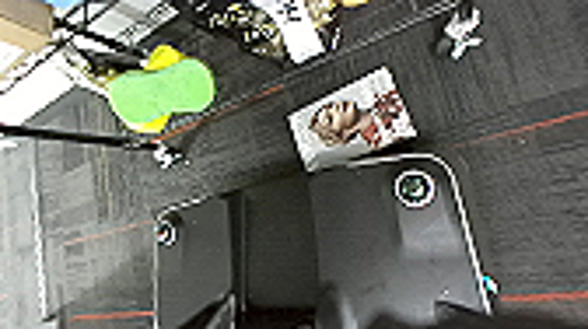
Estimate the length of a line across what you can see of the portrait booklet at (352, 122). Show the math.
True size ~ 26.9 cm
Edge pixels: (300, 146), (402, 100)
Size in the image = sqrt((402 - 300)**2 + (146 - 100)**2) = 112 px
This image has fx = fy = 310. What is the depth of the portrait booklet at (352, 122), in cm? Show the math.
Depth = focal length * true size / size in the image = 310 * 26.9 / 112 = 74.5 cm
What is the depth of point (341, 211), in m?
0.51
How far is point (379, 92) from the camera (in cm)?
71.3
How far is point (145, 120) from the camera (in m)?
0.69
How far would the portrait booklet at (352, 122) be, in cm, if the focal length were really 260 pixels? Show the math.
Depth = focal length * true size / size in the image = 260 * 26.9 / 112 = 62.4 cm
